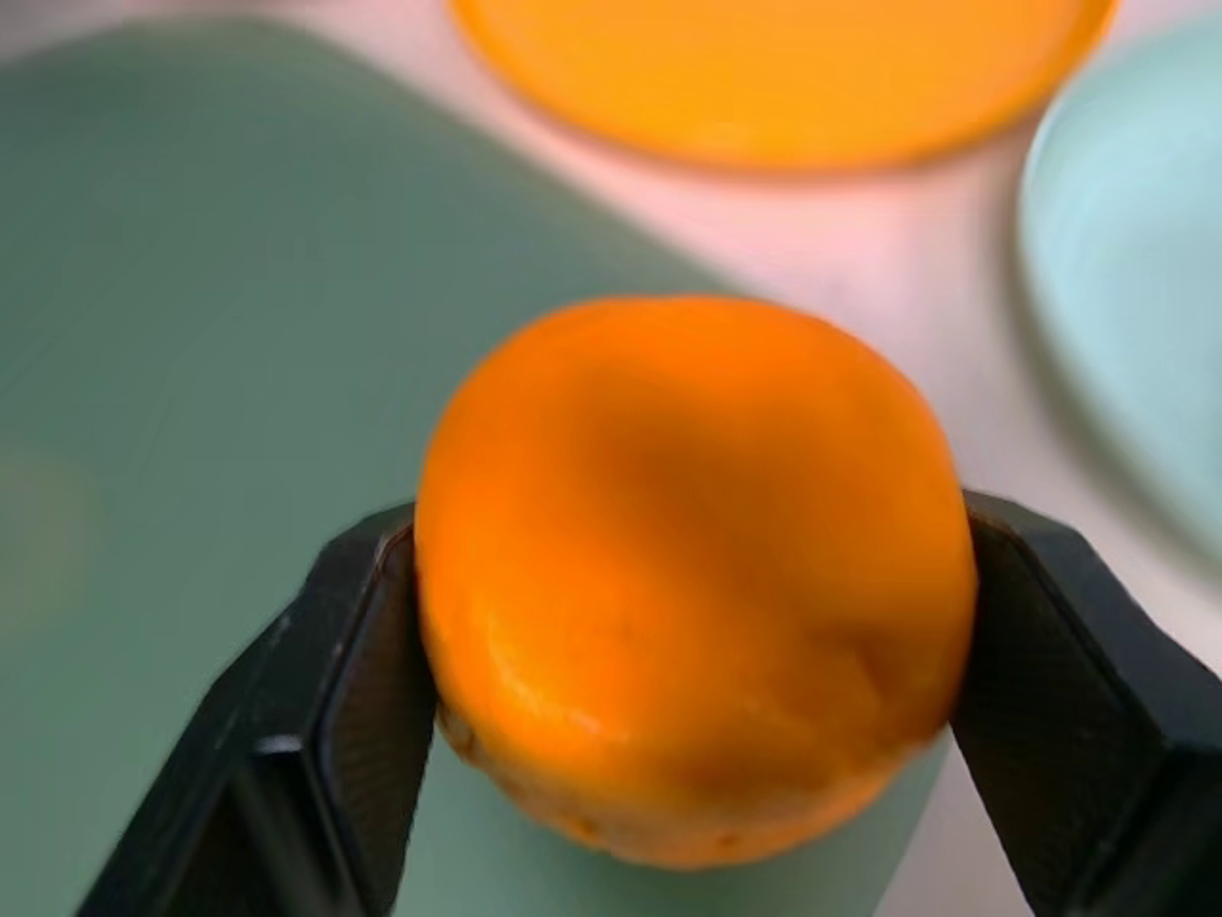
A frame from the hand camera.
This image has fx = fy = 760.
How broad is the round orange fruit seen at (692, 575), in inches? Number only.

2.1

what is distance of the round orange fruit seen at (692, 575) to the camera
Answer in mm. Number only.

67

